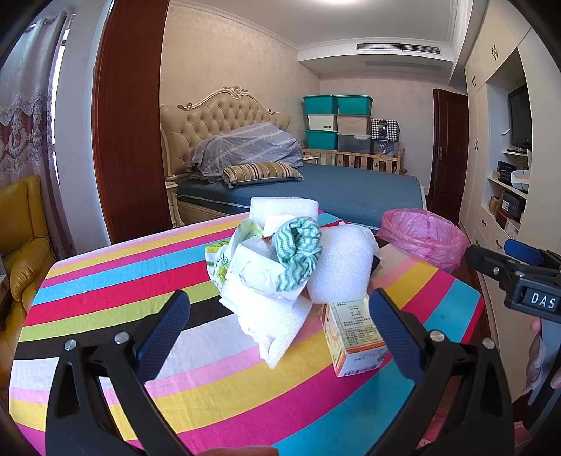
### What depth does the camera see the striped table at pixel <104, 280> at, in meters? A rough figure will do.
It's roughly 0.31 m from the lens.

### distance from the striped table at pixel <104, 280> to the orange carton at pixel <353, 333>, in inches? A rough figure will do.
~17 in

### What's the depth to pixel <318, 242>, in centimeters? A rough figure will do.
17 cm or so.

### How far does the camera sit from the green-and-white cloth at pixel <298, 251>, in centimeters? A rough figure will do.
Maybe 17 cm.

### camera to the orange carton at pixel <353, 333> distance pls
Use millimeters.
176 mm from the camera.

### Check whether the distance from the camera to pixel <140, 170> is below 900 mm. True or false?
True

